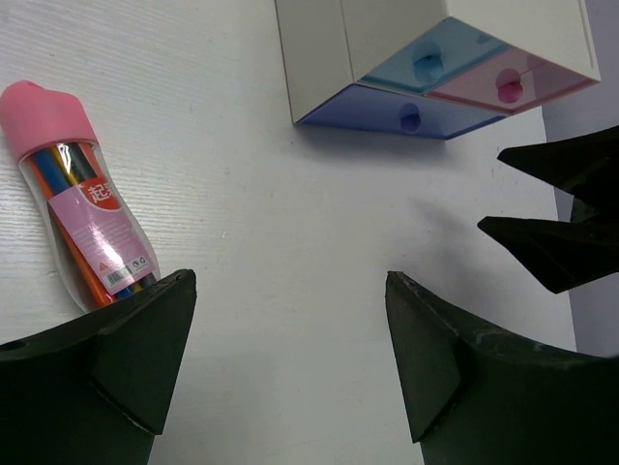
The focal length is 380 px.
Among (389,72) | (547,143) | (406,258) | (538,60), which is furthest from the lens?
(406,258)

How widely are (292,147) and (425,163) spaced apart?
18.2 centimetres

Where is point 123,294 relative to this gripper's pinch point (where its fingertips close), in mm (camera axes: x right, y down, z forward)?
(-91, 14, 54)

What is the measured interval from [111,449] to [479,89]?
0.339 meters

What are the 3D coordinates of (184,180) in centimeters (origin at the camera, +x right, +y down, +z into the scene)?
(-8.6, -4.0, 27.5)

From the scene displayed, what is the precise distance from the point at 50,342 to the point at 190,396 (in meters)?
0.200

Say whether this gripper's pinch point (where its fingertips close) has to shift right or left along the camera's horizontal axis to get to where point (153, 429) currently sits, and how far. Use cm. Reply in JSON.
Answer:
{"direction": "left", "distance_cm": 3.8}

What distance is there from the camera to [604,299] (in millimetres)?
593

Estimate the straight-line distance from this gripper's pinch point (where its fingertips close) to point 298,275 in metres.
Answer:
0.170

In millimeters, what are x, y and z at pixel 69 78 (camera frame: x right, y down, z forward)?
(-150, -101, 242)

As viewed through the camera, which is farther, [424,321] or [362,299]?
[362,299]

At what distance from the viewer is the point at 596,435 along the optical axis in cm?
4.6

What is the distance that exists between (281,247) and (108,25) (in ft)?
0.662

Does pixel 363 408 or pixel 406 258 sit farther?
pixel 406 258

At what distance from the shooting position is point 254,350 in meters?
0.287

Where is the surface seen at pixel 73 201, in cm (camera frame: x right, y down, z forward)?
(-12.0, -1.8, 19.9)

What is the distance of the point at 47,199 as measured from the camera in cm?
19.9

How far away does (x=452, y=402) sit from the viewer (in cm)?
8.1

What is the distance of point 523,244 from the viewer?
0.289 meters

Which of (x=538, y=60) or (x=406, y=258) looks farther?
(x=406, y=258)

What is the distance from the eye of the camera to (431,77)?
0.256 meters

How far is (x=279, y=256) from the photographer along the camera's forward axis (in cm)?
31.1

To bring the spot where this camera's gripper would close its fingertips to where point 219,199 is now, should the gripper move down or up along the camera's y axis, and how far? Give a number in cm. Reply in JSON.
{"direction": "up", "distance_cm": 4.5}

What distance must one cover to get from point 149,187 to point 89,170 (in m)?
0.054

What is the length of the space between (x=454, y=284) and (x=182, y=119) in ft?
1.103

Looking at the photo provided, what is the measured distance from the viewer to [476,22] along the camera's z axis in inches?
8.81

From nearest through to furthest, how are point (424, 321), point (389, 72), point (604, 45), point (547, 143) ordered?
point (424, 321)
point (389, 72)
point (547, 143)
point (604, 45)
